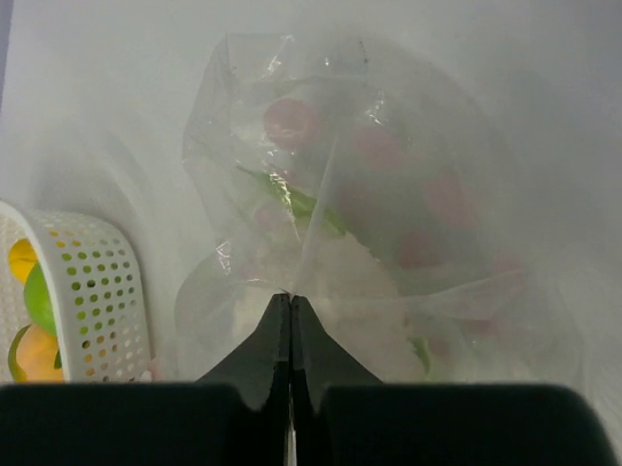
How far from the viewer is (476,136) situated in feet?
0.650

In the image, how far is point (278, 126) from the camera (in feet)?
0.866

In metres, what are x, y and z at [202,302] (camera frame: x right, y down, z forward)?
(-0.083, 0.053, 0.338)

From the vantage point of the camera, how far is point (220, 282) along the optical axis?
31.7 cm

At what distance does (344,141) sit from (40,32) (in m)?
0.379

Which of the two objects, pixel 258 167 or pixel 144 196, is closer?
pixel 258 167

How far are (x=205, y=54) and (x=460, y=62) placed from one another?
0.171 meters

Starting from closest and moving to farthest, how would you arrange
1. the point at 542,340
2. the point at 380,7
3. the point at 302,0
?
the point at 542,340
the point at 380,7
the point at 302,0

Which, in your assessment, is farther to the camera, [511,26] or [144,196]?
[144,196]

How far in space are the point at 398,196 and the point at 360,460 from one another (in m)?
0.202

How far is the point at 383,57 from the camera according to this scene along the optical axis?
22.0 cm

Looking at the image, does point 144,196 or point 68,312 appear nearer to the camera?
point 68,312

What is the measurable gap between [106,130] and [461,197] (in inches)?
12.53

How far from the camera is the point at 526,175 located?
0.188 meters

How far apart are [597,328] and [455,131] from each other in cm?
10.0

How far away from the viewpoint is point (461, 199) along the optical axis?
20.6cm

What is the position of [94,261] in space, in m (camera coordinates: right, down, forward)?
(-0.170, 0.022, 0.346)

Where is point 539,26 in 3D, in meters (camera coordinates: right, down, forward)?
(0.088, -0.079, 0.178)

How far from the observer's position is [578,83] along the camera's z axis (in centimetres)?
17.2

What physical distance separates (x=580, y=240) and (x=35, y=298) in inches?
14.49

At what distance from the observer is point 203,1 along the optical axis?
0.289 metres

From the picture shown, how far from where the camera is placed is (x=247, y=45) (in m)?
0.271

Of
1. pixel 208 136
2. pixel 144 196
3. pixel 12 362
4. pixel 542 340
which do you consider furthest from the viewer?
pixel 12 362
